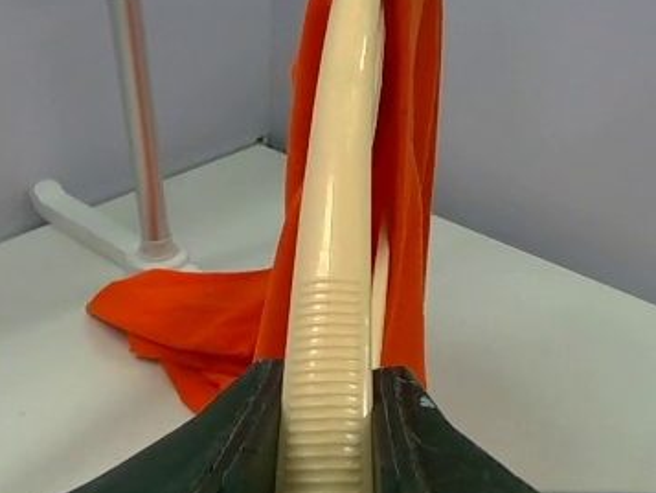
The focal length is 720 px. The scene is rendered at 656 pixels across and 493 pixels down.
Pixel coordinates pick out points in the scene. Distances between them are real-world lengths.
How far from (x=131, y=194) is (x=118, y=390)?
326 millimetres

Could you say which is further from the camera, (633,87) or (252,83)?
(252,83)

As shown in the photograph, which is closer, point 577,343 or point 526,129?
point 577,343

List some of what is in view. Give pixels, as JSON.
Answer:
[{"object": "t-shirt", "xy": [412, 122]}, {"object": "hanger", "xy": [342, 175]}]

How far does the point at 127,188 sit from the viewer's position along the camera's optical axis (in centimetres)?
84.7

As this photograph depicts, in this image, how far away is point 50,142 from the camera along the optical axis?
0.74 meters

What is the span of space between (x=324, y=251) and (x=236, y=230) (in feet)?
2.08

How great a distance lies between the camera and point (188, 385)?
0.54 metres

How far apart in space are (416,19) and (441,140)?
0.66 m

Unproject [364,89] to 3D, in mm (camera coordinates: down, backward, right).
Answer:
(-33, -153, 8)

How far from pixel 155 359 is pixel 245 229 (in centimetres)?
23.1

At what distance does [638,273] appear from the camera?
0.74m

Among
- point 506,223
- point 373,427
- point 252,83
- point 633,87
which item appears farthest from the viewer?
point 252,83

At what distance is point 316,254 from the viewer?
0.13 meters

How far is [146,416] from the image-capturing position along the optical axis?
51.2 centimetres

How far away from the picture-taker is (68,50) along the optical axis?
72.4 centimetres

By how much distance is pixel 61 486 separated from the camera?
0.45 m

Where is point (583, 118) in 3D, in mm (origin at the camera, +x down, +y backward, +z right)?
(-129, -726, 259)
